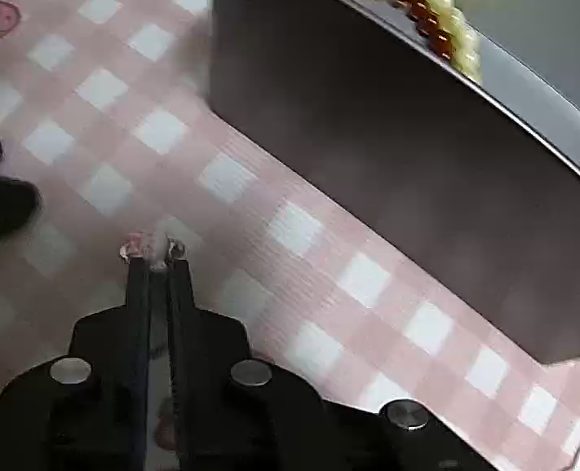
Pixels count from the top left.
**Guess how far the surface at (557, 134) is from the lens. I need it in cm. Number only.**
16.5

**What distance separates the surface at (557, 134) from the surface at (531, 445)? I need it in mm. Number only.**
105

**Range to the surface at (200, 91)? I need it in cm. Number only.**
14.7

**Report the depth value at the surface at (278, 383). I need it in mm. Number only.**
80

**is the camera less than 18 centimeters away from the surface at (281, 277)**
Yes.

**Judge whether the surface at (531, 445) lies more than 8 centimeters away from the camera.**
Yes.

